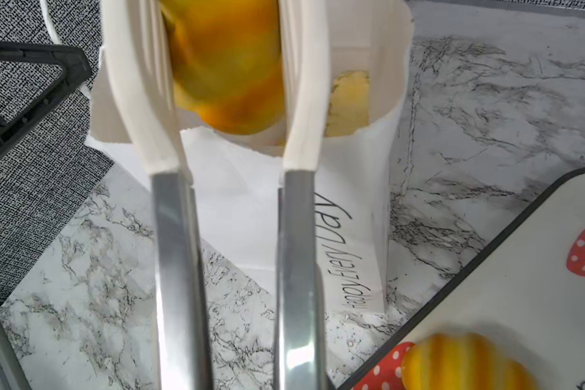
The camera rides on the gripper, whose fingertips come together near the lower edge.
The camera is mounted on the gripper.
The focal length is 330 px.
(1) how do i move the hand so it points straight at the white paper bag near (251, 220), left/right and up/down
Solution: Right: 0.3 cm, up: 0.0 cm
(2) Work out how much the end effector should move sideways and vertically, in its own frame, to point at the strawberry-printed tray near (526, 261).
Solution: Right: 24.4 cm, down: 9.2 cm
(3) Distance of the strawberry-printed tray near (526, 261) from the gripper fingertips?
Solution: 30.6 cm
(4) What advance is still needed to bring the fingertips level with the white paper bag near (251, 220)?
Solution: 7.8 cm
